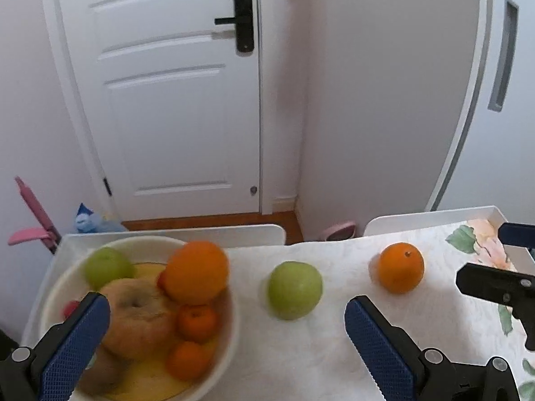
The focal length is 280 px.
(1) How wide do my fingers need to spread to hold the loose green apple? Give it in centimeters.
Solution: 5.3 centimeters.
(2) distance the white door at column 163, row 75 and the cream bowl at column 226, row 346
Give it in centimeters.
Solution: 101.8 centimeters.
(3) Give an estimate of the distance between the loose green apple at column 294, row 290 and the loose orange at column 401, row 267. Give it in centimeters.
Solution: 12.2 centimeters.
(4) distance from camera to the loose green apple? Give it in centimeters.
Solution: 23.5 centimeters.
